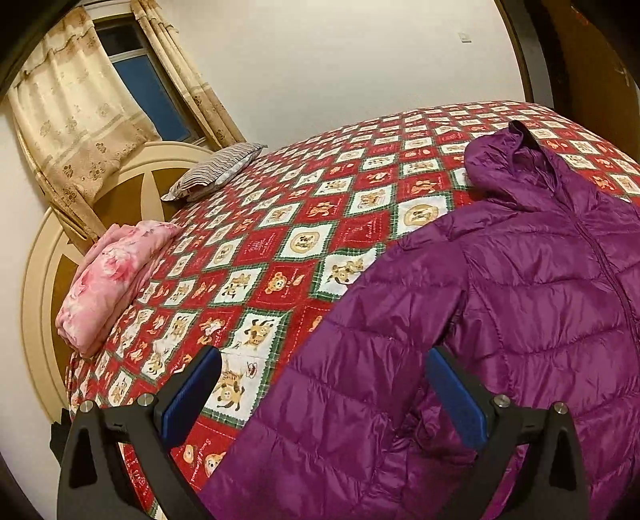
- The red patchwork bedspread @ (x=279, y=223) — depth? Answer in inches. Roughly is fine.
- 18 inches.
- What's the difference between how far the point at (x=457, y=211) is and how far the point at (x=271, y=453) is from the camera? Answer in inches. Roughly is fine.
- 4 inches.
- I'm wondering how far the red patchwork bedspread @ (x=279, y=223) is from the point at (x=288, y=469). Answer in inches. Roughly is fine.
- 16 inches.
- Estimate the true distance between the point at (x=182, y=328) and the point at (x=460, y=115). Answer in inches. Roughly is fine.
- 41 inches.
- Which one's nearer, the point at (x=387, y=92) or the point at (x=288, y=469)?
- The point at (x=288, y=469).
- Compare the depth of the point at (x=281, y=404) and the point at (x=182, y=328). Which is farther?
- The point at (x=182, y=328).
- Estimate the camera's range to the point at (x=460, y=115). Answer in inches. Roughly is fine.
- 25 inches.
